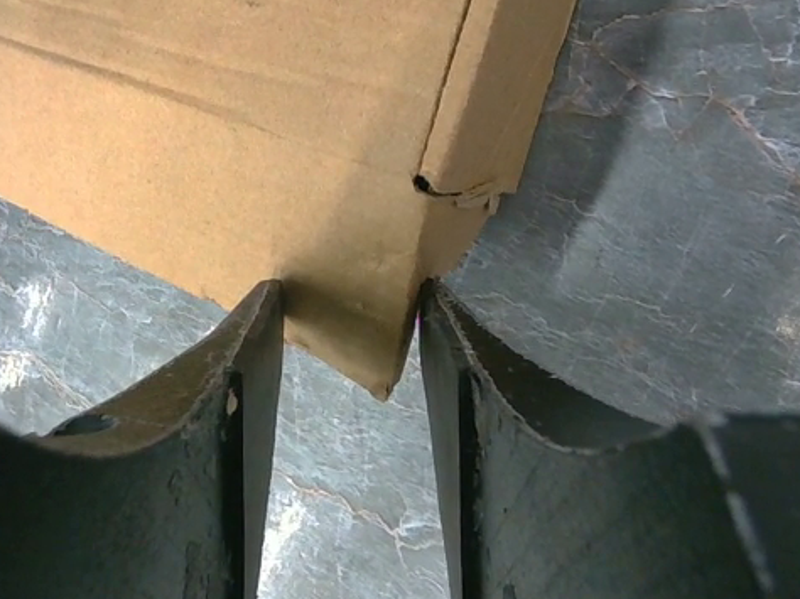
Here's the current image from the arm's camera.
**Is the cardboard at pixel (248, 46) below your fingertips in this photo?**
no

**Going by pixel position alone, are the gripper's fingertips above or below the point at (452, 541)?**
above

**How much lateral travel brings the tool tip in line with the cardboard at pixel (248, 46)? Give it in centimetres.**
left: 2.1 cm

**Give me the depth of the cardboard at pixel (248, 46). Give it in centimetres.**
about 14.0 cm

